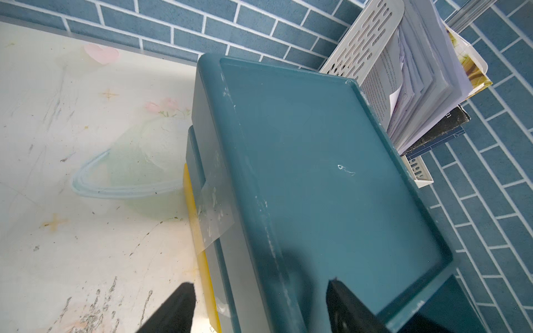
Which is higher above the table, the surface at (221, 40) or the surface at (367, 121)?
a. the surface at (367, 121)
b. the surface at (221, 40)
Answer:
a
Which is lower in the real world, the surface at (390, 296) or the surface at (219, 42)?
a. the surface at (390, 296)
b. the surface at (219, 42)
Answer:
b
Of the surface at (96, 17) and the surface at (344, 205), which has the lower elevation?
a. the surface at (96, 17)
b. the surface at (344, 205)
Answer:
a
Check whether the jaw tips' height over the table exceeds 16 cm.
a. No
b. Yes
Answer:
b
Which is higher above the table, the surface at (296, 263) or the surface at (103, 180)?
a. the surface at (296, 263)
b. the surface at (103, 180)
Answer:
a
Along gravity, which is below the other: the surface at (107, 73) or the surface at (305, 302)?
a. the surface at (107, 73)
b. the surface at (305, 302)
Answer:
a
